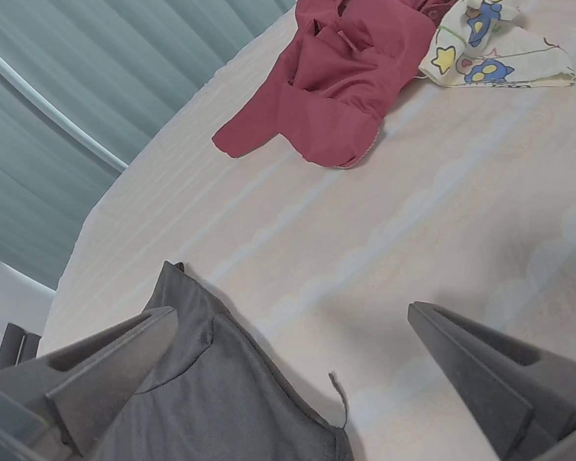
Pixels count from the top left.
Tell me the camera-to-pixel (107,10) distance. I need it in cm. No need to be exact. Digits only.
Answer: 77
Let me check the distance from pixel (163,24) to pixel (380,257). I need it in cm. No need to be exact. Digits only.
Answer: 144
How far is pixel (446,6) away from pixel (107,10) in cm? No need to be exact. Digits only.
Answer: 147
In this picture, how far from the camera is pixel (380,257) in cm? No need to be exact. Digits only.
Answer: 16
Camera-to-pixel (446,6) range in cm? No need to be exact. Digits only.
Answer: 15
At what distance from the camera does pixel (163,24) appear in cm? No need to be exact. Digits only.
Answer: 92
